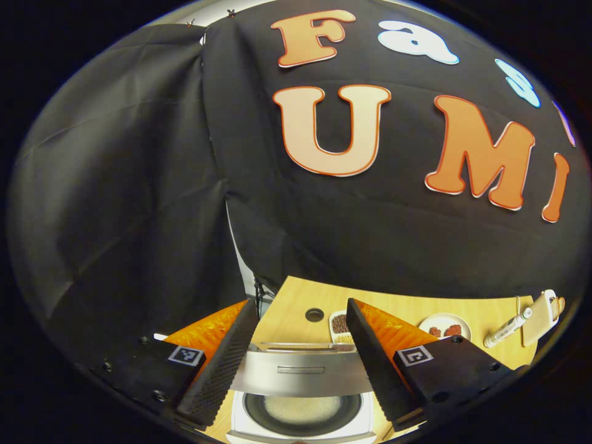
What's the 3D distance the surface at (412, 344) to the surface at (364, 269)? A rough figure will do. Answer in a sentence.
The real-world distance between the surface at (412, 344) and the surface at (364, 269) is approximately 67 centimeters.
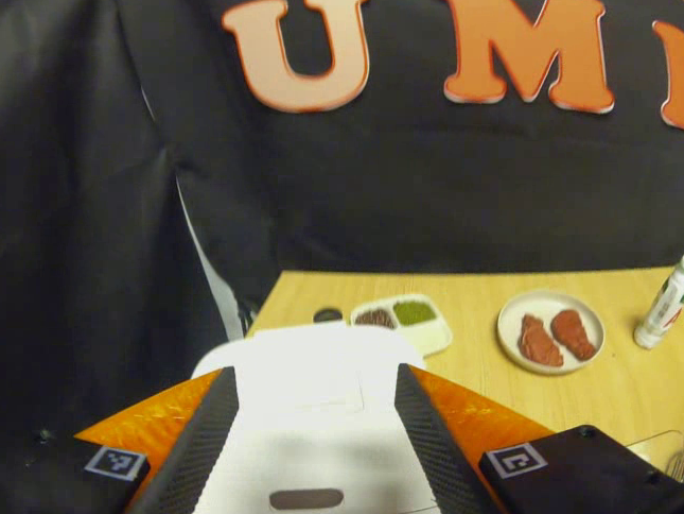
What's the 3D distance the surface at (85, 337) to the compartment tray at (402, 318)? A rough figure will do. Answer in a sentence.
The real-world distance between the surface at (85, 337) and the compartment tray at (402, 318) is approximately 67 centimeters.
